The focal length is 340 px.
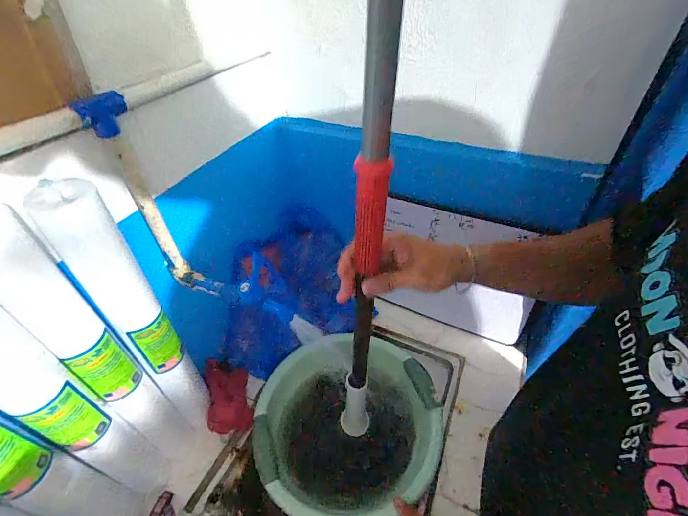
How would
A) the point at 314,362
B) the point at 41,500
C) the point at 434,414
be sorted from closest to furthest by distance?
the point at 41,500
the point at 434,414
the point at 314,362

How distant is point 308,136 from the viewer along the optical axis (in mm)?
666

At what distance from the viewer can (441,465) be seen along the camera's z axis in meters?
0.58

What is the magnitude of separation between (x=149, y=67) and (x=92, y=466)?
1.771 feet

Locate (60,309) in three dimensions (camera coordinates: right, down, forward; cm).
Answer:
(-31.4, 5.7, 37.7)

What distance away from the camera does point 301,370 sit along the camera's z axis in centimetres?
71.9

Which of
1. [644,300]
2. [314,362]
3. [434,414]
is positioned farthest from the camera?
[314,362]

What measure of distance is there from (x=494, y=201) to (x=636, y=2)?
291 mm

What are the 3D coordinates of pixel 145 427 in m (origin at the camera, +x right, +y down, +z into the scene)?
(-0.312, 0.266, 0.534)

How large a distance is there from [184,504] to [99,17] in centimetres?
70.7

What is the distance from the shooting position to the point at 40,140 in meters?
0.35

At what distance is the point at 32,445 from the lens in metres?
0.38

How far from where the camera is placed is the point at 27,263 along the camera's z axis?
338mm

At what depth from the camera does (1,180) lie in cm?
33.8

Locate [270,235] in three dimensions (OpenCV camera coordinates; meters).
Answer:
(-0.158, -0.049, 0.727)

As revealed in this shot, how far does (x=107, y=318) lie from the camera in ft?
1.37

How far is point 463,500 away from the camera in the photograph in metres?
0.55

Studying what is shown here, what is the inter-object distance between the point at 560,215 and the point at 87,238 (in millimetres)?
652

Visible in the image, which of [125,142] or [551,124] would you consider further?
[551,124]

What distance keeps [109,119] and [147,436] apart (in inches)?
18.55

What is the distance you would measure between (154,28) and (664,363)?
636 mm

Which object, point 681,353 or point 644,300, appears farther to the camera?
point 644,300

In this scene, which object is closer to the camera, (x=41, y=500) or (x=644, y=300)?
(x=644, y=300)
